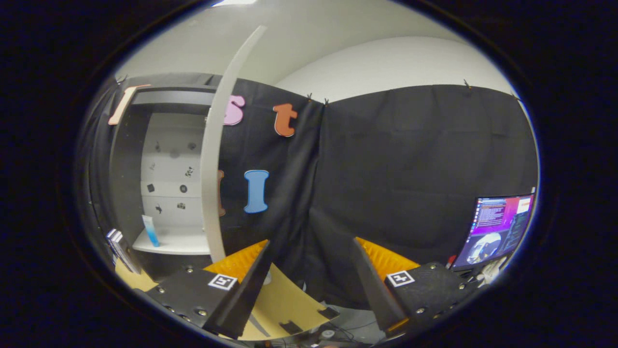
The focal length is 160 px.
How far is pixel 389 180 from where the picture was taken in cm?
79.3

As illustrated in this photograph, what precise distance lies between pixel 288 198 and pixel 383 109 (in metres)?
0.972

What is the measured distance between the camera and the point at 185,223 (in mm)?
561

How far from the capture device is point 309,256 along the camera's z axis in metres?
1.324

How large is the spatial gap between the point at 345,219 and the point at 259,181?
66.3cm

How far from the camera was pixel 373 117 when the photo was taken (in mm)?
861

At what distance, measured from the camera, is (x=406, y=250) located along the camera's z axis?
673 millimetres

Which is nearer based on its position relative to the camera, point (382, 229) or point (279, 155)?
point (382, 229)

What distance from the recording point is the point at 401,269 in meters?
0.077

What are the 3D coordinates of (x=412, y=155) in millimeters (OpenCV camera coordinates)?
(513, -147, 692)

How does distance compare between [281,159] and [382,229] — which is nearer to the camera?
[382,229]

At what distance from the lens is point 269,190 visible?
1123mm

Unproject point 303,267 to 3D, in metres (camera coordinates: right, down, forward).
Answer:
(-0.090, 1.039, 1.413)

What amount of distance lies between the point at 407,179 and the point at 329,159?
598 millimetres

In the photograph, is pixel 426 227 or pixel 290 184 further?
pixel 290 184

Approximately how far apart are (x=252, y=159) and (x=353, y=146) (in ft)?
2.220

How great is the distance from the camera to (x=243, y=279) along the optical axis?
74 millimetres

